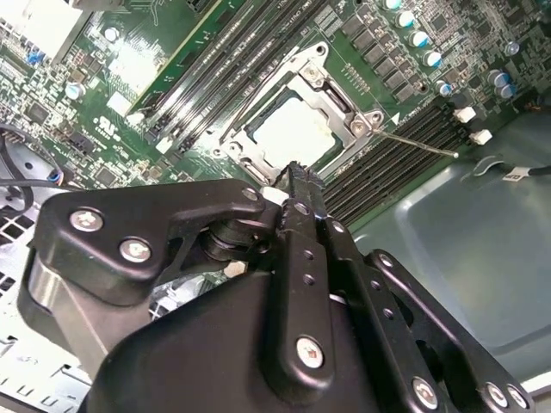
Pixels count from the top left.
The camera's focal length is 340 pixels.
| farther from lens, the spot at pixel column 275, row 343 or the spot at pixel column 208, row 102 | spot at pixel column 208, row 102 |
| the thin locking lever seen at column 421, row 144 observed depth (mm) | 228 |
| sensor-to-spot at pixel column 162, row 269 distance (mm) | 71 |
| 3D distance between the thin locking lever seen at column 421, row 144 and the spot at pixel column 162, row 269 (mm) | 206 |
